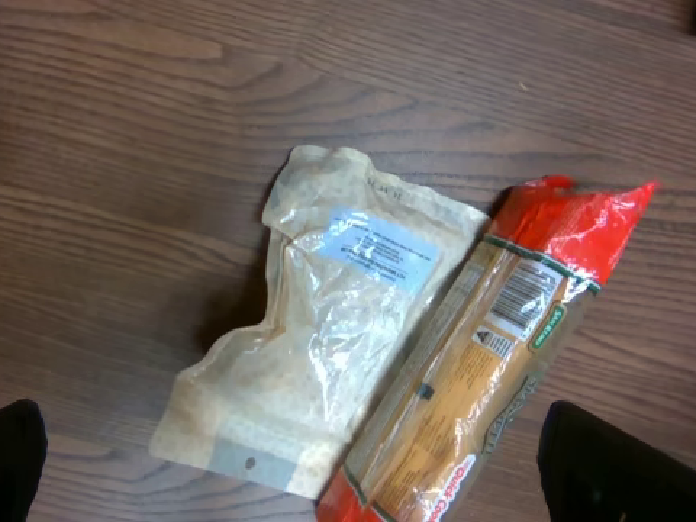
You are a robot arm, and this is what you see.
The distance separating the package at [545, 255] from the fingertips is 23.6 centimetres.
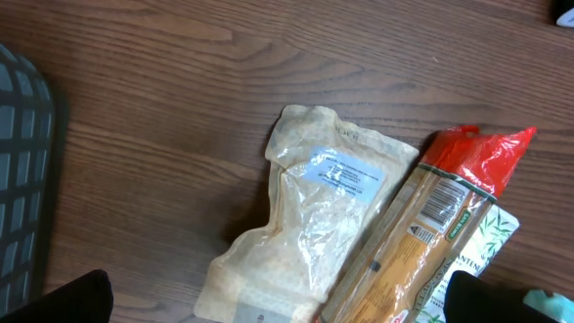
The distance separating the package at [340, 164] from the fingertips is 20.3 centimetres.
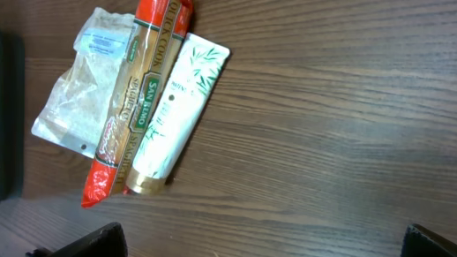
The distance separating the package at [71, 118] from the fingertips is 44.4 centimetres.
